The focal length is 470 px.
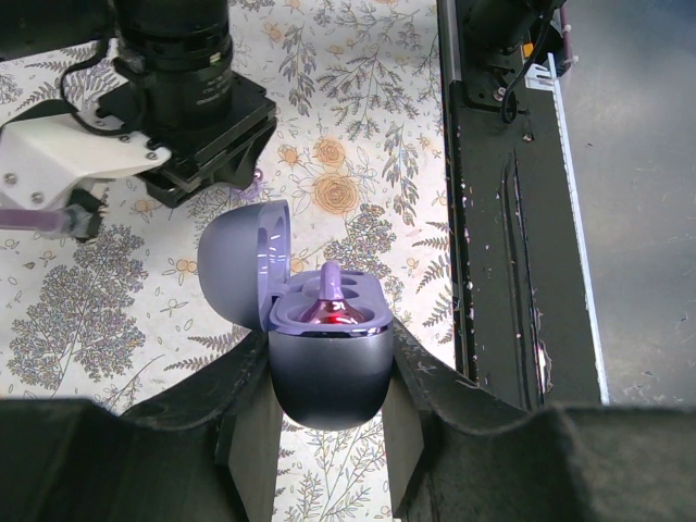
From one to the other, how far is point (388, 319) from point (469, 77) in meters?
0.452

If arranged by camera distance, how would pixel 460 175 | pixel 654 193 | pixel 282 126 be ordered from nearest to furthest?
1. pixel 282 126
2. pixel 460 175
3. pixel 654 193

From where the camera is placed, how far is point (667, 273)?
47.8cm

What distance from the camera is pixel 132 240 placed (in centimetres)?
36.7

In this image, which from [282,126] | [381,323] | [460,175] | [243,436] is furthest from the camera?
[460,175]

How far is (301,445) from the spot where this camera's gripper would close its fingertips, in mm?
234

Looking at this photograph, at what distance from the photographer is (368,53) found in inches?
18.96

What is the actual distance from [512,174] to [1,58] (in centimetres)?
42.0

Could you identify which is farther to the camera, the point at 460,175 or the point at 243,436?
the point at 460,175

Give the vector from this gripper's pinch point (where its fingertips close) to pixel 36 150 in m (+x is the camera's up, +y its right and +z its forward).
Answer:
(0.074, -0.146, 0.073)

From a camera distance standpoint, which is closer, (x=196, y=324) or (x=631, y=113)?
(x=196, y=324)

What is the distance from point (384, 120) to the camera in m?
0.460

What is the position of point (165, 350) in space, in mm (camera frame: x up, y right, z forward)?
(-67, -137, 347)

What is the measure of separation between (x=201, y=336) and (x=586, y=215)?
38.8 centimetres

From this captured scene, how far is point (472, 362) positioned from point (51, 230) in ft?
1.067

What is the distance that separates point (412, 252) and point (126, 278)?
239 millimetres

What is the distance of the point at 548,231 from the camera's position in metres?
0.458

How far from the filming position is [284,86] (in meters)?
0.446

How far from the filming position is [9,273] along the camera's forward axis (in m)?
0.338

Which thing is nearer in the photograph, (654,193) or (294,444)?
(294,444)

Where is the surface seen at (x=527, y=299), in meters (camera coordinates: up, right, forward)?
(-0.036, 0.165, 0.431)

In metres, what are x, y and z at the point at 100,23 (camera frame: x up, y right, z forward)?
(0.102, -0.106, 0.198)

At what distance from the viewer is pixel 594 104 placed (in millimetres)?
530

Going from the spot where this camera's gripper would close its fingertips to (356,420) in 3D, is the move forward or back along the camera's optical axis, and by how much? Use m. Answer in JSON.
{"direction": "back", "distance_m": 0.047}

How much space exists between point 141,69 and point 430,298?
0.282 metres

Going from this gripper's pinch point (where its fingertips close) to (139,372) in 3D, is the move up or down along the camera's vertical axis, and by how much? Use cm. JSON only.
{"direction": "down", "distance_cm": 6.2}

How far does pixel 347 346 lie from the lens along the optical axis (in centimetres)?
9.3
